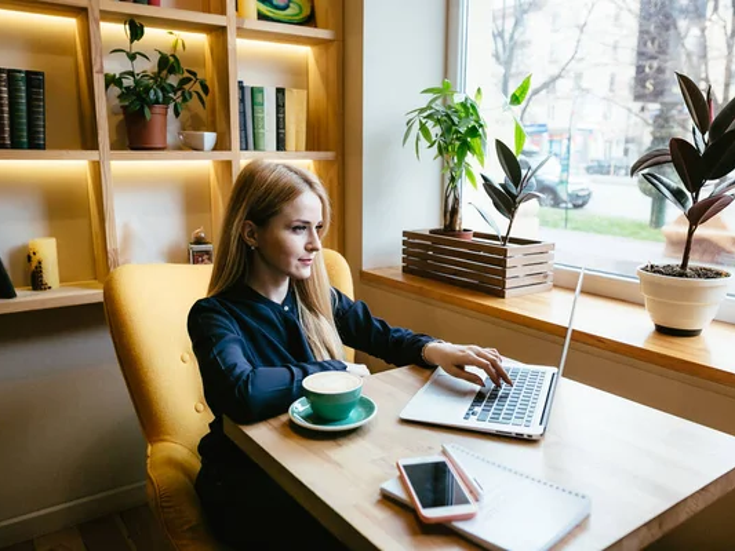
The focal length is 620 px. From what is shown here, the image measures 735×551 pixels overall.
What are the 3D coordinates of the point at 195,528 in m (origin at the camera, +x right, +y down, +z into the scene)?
(-0.33, 0.48, 1.17)

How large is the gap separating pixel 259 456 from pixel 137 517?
56.2 inches

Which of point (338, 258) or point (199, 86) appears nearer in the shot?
point (338, 258)

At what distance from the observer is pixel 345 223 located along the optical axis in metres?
2.35

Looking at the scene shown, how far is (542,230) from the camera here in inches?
85.3

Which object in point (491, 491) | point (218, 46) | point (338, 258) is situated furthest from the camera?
point (218, 46)

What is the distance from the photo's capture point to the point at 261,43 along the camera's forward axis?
2.23 m

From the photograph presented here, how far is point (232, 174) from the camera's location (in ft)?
6.70

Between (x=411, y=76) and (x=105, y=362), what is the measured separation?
1.48m

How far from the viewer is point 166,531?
46.7 inches

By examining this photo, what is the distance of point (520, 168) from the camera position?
1.86 m

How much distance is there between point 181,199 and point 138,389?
39.4 inches

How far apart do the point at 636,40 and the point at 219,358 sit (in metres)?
1.52

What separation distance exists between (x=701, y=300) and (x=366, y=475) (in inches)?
38.8

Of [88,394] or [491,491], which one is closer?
[491,491]

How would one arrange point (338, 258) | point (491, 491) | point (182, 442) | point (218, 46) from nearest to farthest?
1. point (491, 491)
2. point (182, 442)
3. point (338, 258)
4. point (218, 46)

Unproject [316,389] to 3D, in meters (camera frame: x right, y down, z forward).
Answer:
(-0.08, 0.18, 0.97)

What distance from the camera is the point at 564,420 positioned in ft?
3.32

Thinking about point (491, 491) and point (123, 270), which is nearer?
point (491, 491)

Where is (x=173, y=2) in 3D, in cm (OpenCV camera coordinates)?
(-64, -90, 203)

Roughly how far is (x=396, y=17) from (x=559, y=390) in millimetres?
1581

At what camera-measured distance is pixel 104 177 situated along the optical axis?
1.81 m

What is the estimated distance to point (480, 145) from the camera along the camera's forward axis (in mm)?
2078
